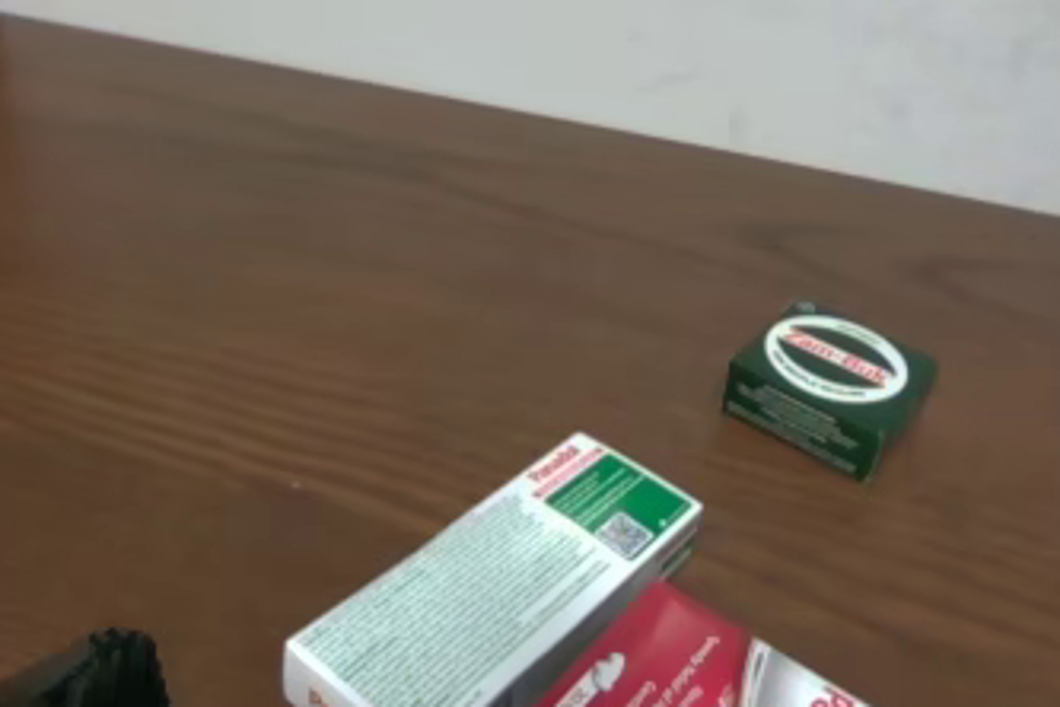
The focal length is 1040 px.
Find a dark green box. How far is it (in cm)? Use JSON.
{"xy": [829, 386], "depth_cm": 38.3}
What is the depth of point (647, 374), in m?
0.42
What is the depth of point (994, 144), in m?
0.58
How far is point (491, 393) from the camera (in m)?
0.40
